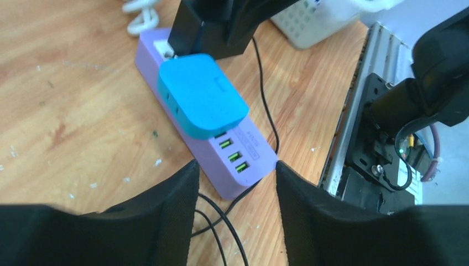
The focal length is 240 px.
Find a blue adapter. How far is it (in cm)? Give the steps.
Position in the image: (209, 108)
Edge pixels: (172, 59), (225, 131)
Apparent size = sqrt((225 - 172)^2 + (131 - 59)^2) = 89 px
Real size ≈ 6.8 cm
Distance from the camera = focal length * real size / apparent size = 240 * 6.8 / 89 = 18.3 cm
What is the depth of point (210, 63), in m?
0.195
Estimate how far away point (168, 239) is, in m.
0.087
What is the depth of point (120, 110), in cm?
19.7
